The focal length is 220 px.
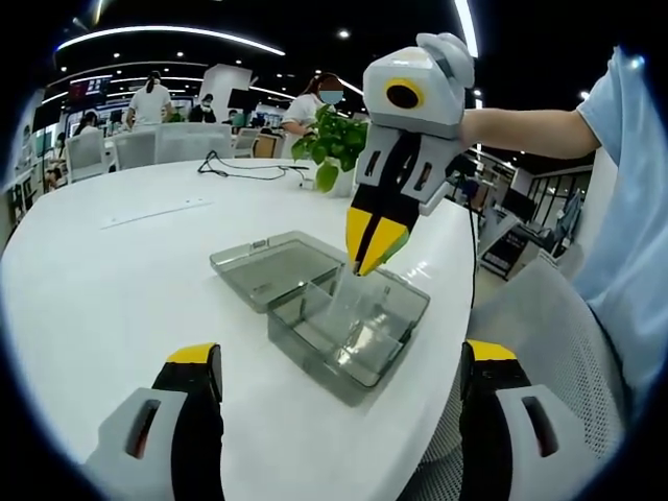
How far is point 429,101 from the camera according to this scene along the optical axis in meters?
0.113

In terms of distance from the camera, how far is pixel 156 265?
229mm

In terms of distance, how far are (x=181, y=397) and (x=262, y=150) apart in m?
4.575

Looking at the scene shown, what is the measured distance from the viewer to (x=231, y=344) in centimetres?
18.0

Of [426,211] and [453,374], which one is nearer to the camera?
[426,211]

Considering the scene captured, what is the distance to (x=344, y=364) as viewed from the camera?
19.7 cm

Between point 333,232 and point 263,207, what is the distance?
0.185 m

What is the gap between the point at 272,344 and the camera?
19.7 centimetres

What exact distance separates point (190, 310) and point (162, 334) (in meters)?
0.047

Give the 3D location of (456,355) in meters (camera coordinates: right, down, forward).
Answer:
(0.153, 0.139, 0.234)

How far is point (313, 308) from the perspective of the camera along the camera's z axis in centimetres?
23.1

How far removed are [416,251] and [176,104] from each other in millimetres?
6352

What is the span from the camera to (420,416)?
0.504 ft

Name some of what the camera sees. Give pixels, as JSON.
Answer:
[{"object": "clear divider", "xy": [350, 299]}]

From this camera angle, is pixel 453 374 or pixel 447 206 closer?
pixel 453 374

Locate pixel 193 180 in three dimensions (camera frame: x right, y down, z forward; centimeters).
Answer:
(-47.1, -22.3, 57.4)

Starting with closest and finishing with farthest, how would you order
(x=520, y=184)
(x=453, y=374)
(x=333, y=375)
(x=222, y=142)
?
1. (x=333, y=375)
2. (x=453, y=374)
3. (x=222, y=142)
4. (x=520, y=184)

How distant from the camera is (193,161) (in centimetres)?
81.6
